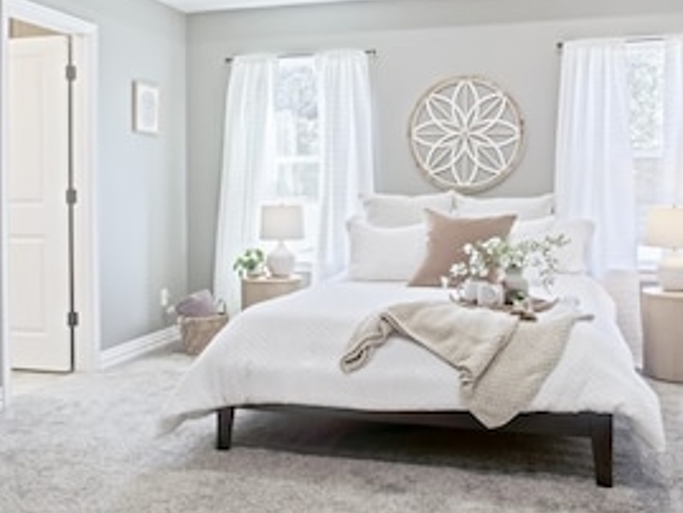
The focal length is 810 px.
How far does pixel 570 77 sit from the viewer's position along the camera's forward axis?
17.4ft

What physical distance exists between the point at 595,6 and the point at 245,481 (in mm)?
3919

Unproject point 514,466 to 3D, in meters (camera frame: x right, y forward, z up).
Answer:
(0.68, 3.29, -0.82)

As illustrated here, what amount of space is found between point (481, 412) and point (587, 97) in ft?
9.56

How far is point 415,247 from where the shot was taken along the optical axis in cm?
469

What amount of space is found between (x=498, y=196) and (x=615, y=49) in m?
1.22

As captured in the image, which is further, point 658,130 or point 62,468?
point 658,130

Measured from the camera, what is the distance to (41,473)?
3228 millimetres

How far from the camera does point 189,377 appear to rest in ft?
11.5

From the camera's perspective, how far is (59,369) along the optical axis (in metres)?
5.08

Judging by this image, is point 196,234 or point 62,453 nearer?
point 62,453

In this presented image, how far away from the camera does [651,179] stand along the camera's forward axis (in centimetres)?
530

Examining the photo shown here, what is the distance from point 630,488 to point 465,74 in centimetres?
327

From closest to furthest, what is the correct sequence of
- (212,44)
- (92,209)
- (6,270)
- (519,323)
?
(519,323), (6,270), (92,209), (212,44)

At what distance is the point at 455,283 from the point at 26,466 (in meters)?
2.20

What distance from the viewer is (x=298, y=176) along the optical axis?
19.4 feet

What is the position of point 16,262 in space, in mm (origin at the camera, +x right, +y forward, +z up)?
(-2062, 5095, -32)

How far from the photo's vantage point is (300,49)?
5.82m

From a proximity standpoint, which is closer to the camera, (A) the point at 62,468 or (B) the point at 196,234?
(A) the point at 62,468

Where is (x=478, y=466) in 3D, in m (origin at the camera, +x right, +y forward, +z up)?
(0.54, 3.29, -0.83)

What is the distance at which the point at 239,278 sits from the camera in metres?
5.86

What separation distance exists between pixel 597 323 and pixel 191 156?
12.0 ft

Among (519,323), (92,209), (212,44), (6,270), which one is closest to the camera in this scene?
(519,323)
